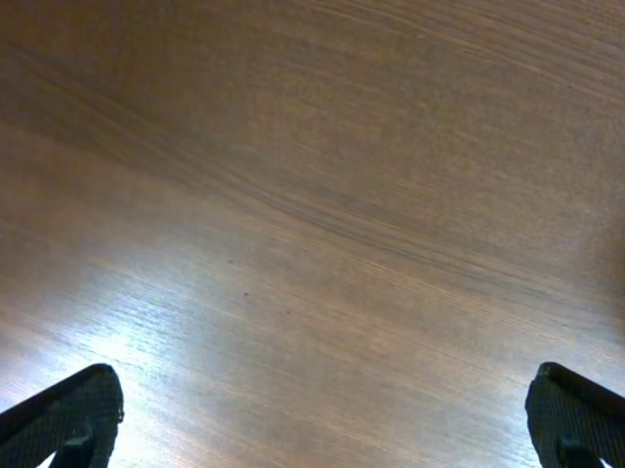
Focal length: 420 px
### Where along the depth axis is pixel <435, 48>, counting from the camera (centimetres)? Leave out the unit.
31.4

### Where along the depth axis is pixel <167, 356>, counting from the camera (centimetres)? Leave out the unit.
41.7

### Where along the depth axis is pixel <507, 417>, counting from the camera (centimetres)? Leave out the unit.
35.7

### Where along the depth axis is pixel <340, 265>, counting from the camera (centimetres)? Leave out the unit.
36.2

